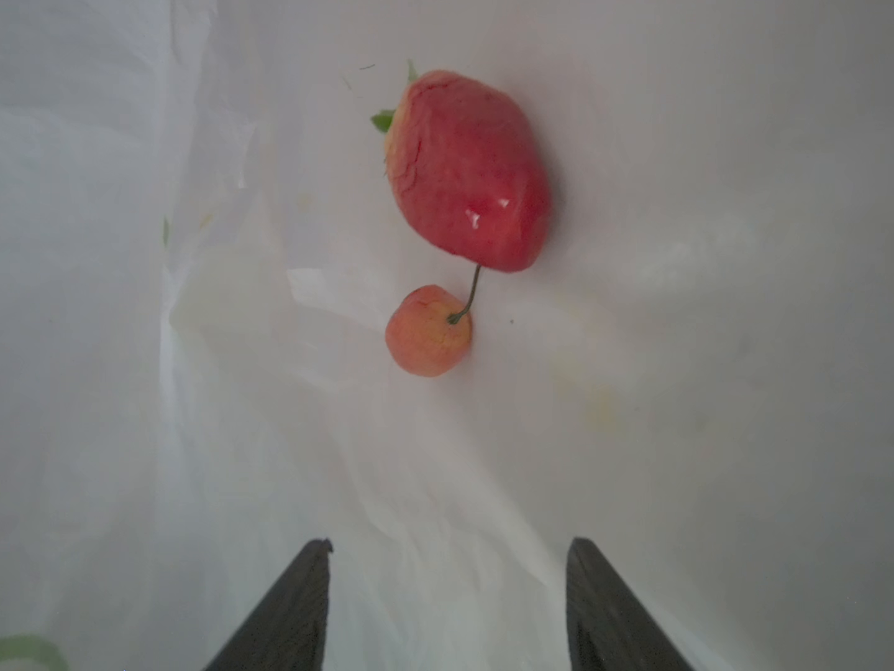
Give the 3D distance separating the red strawberry near 466,171 and the red-yellow fruit near 428,342. Roughly is fine.
Straight line: 3 inches.

Width across the red strawberry near 466,171, please. Roughly is fine.
It measures about 2 inches.

0.8 inches of clearance, enough for the red-yellow fruit near 428,342? Write 1 for yes and 0 for no.
0

